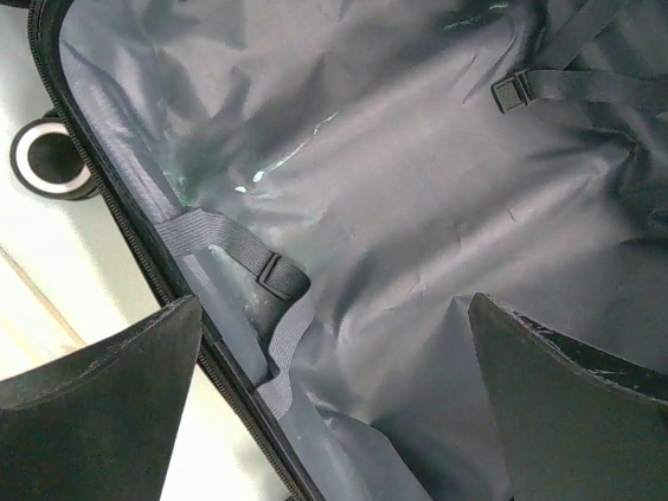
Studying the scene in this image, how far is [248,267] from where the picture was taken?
1.161 feet

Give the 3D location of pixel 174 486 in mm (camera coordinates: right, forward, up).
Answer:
(-122, 355, -180)

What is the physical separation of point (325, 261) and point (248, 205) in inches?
2.89

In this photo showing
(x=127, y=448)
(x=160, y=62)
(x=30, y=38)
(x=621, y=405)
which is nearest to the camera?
(x=621, y=405)

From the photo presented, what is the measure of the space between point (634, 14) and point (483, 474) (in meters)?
0.351

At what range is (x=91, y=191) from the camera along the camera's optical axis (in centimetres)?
32.9

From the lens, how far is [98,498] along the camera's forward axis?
0.087 m

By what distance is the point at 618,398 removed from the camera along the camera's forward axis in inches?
2.79

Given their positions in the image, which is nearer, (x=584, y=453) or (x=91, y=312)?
(x=584, y=453)

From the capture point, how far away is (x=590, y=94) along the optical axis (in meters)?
0.358

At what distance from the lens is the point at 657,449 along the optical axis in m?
0.062

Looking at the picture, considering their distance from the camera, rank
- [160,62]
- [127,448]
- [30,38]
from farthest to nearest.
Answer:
[160,62] > [30,38] > [127,448]

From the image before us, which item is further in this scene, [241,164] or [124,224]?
[241,164]

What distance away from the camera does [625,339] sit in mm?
337

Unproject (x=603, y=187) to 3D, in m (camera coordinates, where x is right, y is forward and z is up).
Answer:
(0.227, 0.382, 0.053)

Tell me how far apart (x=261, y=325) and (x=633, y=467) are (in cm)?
29.7

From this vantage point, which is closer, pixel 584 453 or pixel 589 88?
pixel 584 453

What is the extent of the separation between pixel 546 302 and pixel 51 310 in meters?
0.384

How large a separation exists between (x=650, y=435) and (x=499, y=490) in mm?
262

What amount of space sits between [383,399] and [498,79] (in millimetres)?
281

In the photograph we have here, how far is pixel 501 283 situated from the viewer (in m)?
0.379

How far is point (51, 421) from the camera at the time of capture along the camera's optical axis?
0.238ft

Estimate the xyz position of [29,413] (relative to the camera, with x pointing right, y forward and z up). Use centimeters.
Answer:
(-4.4, 6.8, -2.4)
